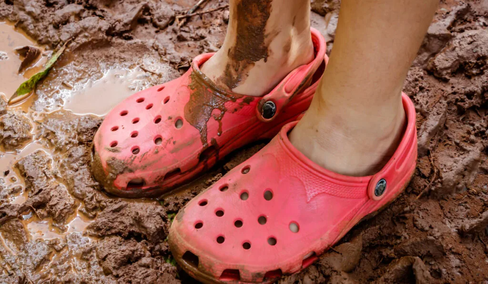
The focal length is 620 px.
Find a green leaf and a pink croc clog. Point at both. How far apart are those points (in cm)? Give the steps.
Green leaf: at (35, 78), depth: about 63.9 cm
Pink croc clog: at (191, 126), depth: about 53.3 cm
Offset in the image plane: about 17.9 cm
Depth offset = 63.9 - 53.3 = 10.6 cm
Distance = sqrt(offset in the image plane^2 + depth offset^2) = sqrt(17.9^2 + 10.6^2) = 20.8 cm
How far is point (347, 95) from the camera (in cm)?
45.3
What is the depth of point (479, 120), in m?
0.590
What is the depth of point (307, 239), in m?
0.482
